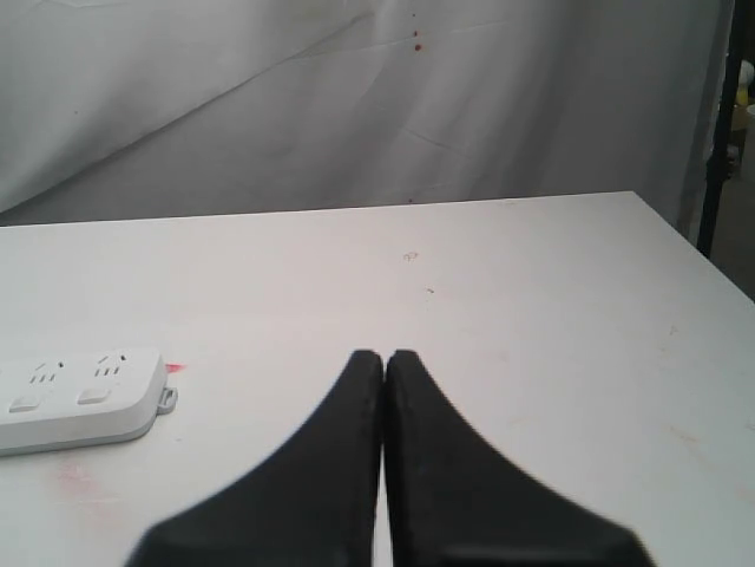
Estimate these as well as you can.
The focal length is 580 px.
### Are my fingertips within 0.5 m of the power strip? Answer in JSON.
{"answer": true}

